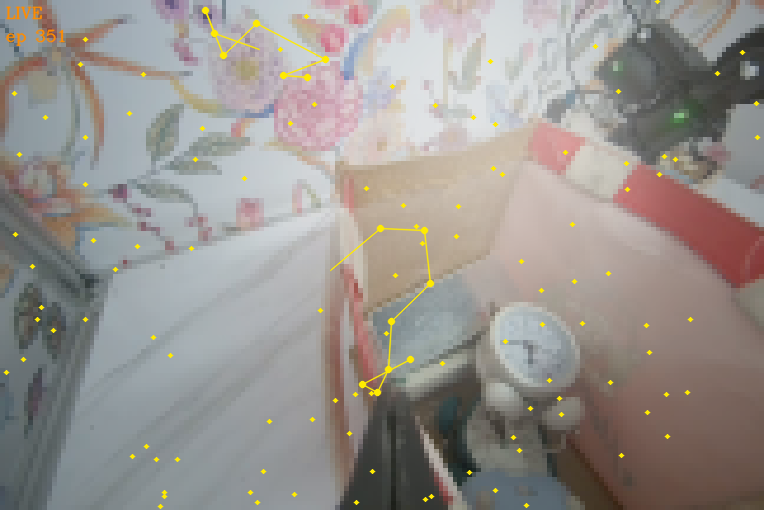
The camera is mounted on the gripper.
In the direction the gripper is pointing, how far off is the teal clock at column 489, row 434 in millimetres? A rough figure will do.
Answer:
81 mm
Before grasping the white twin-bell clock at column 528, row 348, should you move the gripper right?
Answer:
Yes
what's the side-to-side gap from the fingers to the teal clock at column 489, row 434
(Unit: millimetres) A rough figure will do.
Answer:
Right by 77 mm
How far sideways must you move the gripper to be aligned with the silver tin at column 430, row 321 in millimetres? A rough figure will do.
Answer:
Right by 36 mm
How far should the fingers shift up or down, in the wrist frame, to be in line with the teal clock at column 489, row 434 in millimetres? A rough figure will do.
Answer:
Down by 147 mm
